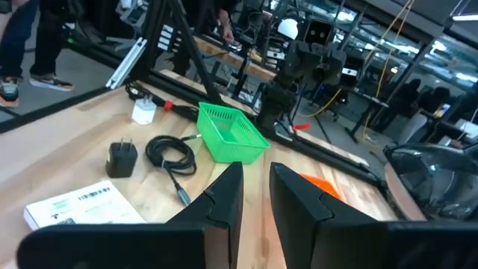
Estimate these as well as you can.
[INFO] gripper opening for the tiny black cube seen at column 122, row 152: 3.8 cm
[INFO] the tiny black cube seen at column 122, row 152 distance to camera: 32.1 cm
